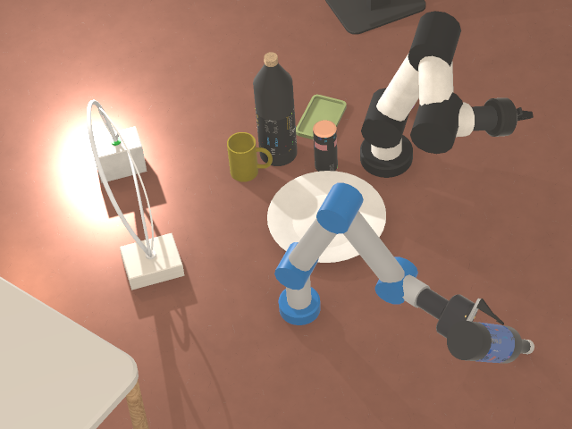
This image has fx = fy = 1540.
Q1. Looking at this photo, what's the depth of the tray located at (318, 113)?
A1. About 367 centimeters.

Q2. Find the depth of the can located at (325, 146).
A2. About 347 centimeters.

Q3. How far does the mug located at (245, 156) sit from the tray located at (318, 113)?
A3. About 28 centimeters.

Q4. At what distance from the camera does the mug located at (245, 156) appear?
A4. About 348 centimeters.

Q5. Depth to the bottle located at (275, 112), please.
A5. About 343 centimeters.

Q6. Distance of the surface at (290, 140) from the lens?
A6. About 352 centimeters.

